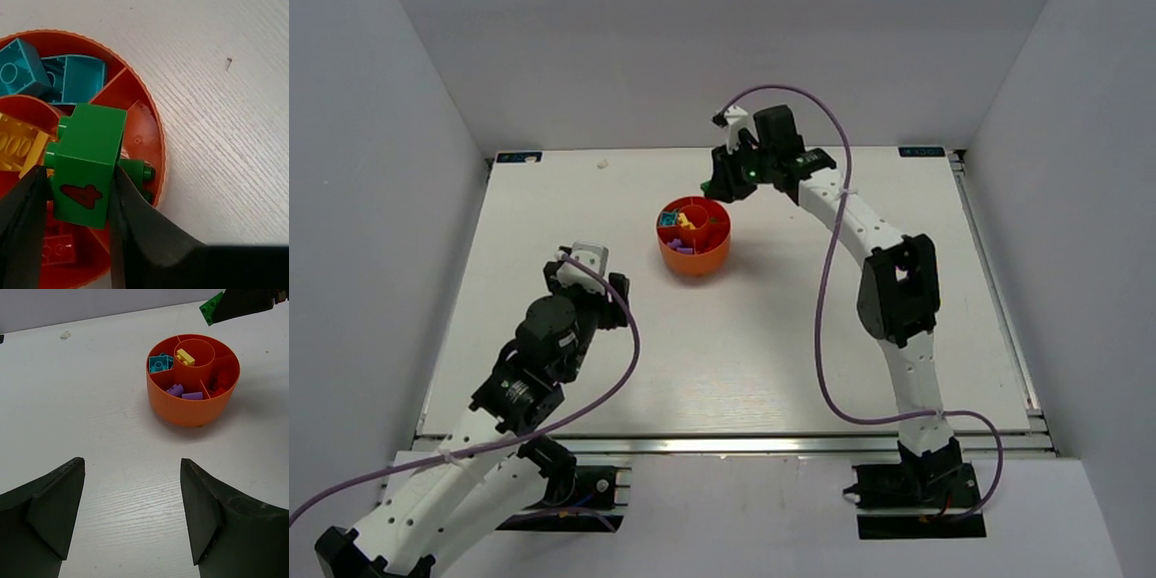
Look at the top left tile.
Input: I'm about to grab the green brick at (87,164). How wide is it? [metres]
Output: My estimate is 0.024 m.
Input: The green brick at (87,164), length end to end? [metres]
Output: Around 0.044 m, longest side.
Input: How far does the camera sit from the red brick at (57,247)? [metres]
Output: Looks like 0.227 m.
